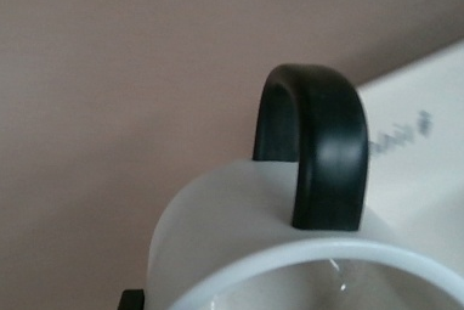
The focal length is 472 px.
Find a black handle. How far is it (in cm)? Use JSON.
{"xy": [318, 151], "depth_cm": 10.9}
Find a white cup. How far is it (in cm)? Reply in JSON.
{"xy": [245, 249], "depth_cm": 10.9}
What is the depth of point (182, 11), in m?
0.31
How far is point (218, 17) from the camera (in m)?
0.31
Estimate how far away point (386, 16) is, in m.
0.31
